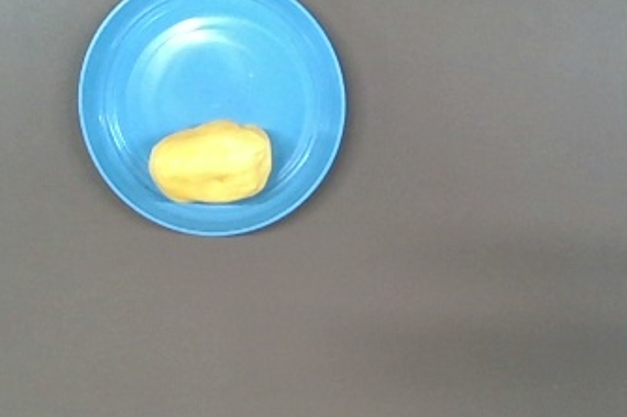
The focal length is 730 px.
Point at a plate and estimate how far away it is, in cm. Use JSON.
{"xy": [210, 43], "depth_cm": 54.9}
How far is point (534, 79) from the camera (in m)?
0.57
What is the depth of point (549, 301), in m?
0.60
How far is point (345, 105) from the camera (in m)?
0.55
